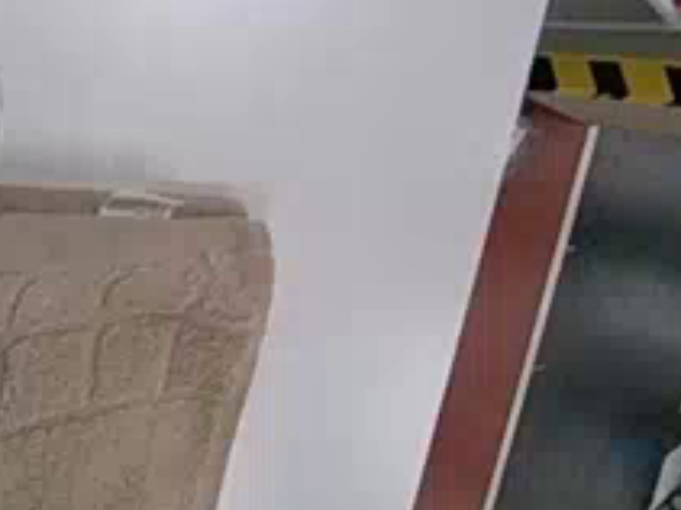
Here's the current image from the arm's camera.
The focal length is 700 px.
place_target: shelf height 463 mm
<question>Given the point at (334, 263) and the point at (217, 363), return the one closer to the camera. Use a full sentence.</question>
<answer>Of the point at (334, 263) and the point at (217, 363), nearest the camera position is the point at (217, 363).</answer>
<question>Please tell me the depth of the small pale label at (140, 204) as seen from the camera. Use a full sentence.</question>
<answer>The small pale label at (140, 204) appears at a camera distance of 216 mm.</answer>
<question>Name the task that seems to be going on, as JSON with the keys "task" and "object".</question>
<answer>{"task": "handling or folding a cloth on a table", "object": "beige towel"}</answer>
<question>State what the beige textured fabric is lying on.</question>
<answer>The beige fabric is lying on a plain white surface.</answer>
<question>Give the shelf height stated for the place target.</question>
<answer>463 mm</answer>
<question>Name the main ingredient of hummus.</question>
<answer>Chickpeas</answer>
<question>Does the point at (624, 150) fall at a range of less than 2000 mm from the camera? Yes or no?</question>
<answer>no</answer>
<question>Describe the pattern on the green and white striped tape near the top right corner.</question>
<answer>The tape near the top right corner is actually black and yellow, with alternating blocks of the two colours.</answer>
